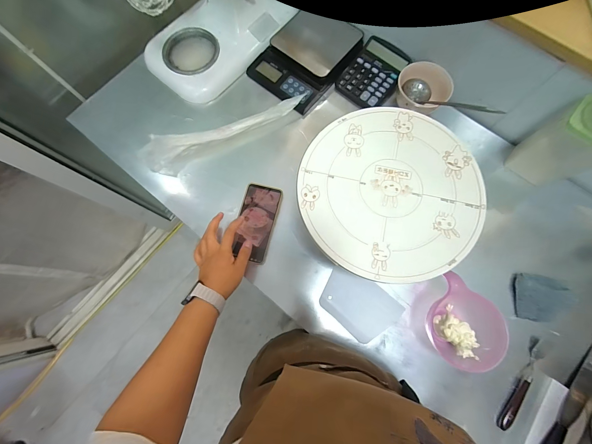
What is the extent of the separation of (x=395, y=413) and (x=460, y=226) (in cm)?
28.3

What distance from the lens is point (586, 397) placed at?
488mm

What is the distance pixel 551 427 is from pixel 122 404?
2.184 feet

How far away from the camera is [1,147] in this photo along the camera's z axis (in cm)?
61.2

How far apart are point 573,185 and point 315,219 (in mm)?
540

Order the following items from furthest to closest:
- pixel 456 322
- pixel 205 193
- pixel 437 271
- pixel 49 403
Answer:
pixel 49 403 → pixel 205 193 → pixel 456 322 → pixel 437 271

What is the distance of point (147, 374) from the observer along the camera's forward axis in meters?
0.34

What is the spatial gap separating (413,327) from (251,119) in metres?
0.54

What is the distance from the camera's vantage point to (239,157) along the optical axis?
60.0cm

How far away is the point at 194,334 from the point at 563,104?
76.0 centimetres

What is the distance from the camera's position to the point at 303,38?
0.64 metres

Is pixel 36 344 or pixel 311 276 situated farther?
pixel 36 344

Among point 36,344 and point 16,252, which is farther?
point 36,344

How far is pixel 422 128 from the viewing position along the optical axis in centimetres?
44.9

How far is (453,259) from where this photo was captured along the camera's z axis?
392mm

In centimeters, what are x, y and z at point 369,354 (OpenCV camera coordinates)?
(13.7, 24.7, 49.7)

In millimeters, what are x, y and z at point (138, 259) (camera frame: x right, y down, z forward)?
(-794, 188, 1343)

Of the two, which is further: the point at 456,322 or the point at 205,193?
the point at 205,193

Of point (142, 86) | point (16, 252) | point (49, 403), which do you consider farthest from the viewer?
point (49, 403)

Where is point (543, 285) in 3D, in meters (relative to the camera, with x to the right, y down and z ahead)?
(0.467, 0.119, 0.502)

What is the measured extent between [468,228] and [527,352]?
303 mm

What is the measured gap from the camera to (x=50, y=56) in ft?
2.84

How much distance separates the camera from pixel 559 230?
0.59 meters
